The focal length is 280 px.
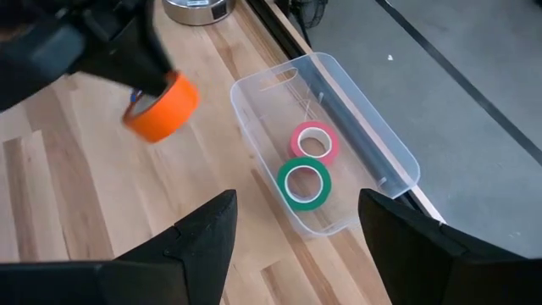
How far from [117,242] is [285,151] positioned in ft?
0.745

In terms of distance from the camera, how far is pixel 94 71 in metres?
0.197

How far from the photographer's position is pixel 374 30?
5.710 ft

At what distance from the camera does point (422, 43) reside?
5.629ft

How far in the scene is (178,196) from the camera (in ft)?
1.096

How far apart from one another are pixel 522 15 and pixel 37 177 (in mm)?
2744

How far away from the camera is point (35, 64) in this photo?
0.408ft

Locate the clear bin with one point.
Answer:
(372, 145)

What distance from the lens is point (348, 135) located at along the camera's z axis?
1.219ft

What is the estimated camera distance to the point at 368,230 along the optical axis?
0.315 feet

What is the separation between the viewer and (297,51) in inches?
16.84

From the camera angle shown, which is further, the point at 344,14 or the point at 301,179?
the point at 344,14

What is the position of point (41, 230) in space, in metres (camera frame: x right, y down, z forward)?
(-0.267, 0.088, 0.307)

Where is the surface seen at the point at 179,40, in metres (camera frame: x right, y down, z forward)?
(-0.158, -0.185, 0.446)

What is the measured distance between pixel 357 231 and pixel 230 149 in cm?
19.0

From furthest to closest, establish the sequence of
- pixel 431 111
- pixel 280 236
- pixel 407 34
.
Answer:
pixel 407 34, pixel 431 111, pixel 280 236

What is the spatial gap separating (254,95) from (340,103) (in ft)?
0.413

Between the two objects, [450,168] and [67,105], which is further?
[450,168]
